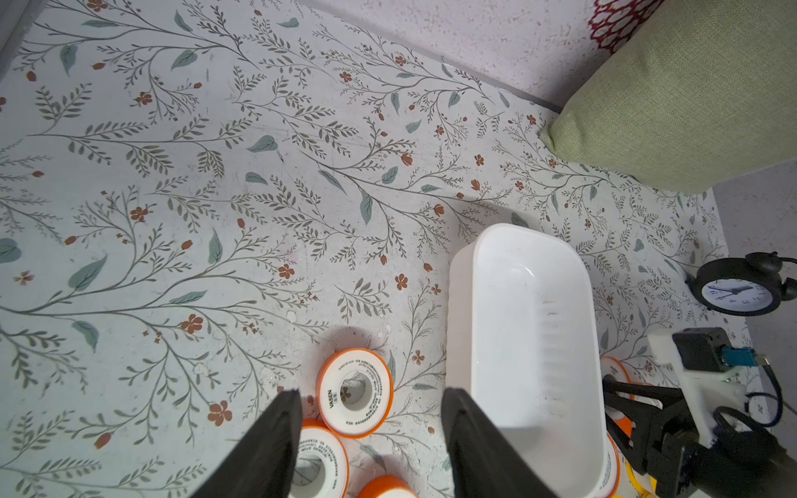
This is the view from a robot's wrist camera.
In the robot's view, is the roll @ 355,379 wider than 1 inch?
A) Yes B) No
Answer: A)
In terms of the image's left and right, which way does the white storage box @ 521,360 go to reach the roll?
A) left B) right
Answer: A)
